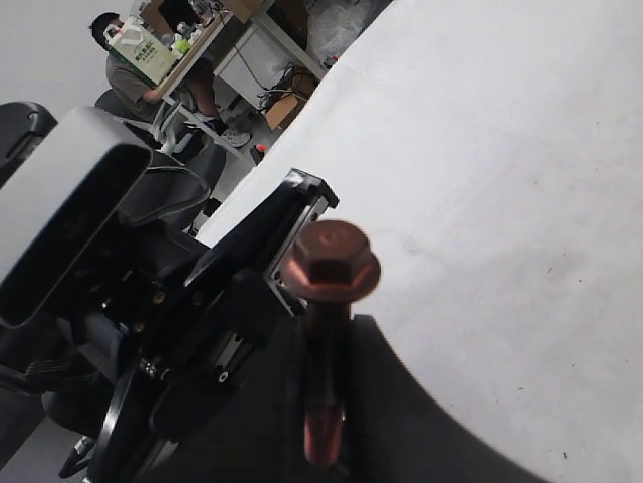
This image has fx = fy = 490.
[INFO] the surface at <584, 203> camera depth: 257 mm.
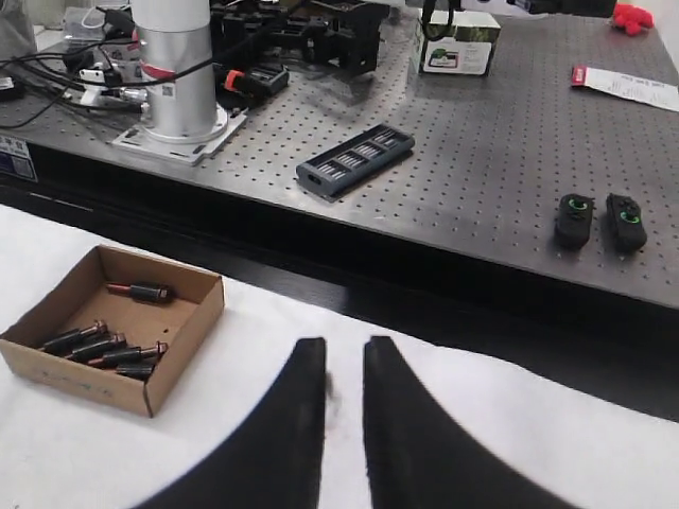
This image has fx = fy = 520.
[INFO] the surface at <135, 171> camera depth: 694 mm.
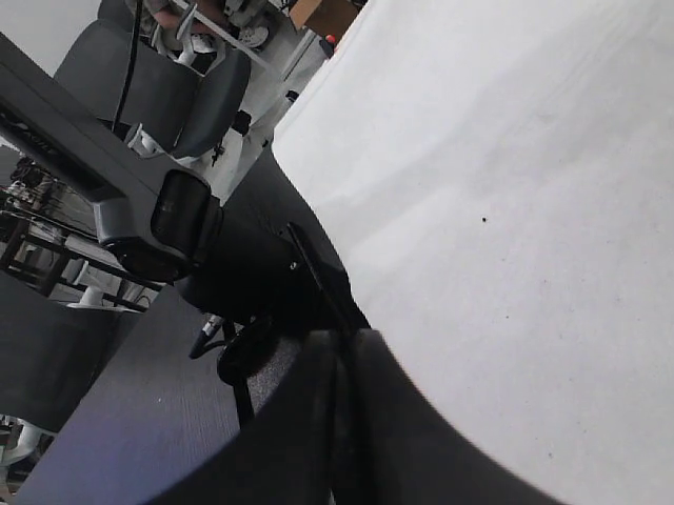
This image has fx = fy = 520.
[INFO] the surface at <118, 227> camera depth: 418 mm.
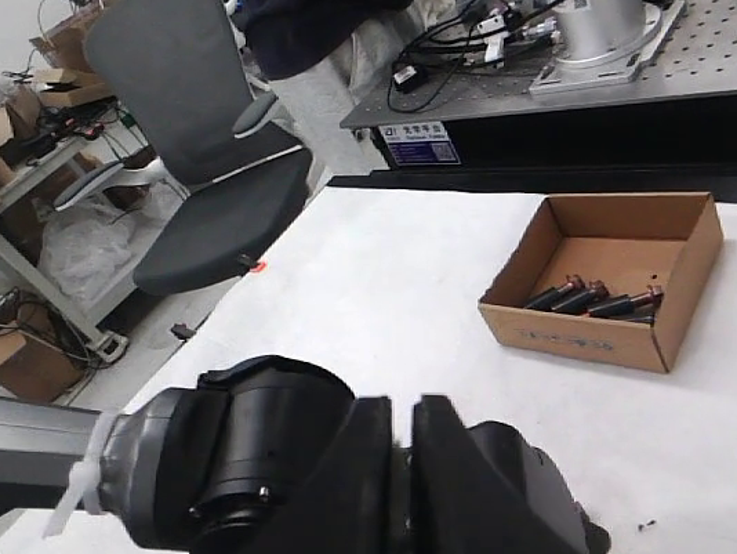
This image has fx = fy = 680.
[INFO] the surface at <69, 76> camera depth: 2275 mm.
